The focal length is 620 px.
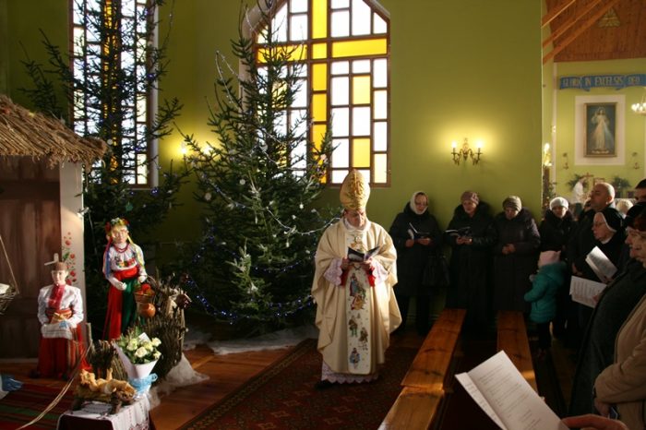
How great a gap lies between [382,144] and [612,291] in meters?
6.24

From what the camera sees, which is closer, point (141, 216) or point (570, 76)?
point (141, 216)

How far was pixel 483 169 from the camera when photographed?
877cm

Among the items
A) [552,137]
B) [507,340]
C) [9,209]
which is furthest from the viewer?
[552,137]

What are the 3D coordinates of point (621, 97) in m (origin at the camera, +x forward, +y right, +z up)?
(20.14, 9.71, 3.83)

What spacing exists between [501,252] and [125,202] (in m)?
5.06

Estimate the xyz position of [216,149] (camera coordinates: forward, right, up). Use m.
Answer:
(8.13, -1.40, 0.85)

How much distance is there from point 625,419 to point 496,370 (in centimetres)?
113

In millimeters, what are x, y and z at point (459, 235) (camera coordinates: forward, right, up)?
(8367, 1840, -281)

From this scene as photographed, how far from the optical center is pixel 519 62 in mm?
8641

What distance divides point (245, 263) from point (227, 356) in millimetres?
1139

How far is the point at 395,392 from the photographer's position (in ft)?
19.9

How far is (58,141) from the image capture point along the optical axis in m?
6.56

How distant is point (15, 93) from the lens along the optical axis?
9.38m

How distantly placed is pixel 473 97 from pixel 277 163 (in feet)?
9.87

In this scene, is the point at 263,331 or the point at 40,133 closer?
the point at 40,133

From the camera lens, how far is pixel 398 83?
912 cm

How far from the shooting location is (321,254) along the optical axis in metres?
6.32

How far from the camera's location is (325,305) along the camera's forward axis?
6348mm

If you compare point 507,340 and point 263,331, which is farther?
point 263,331

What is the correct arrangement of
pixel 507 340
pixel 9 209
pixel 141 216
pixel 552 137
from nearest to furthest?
pixel 507 340 < pixel 9 209 < pixel 141 216 < pixel 552 137

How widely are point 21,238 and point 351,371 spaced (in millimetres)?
4135

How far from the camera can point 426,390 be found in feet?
14.3
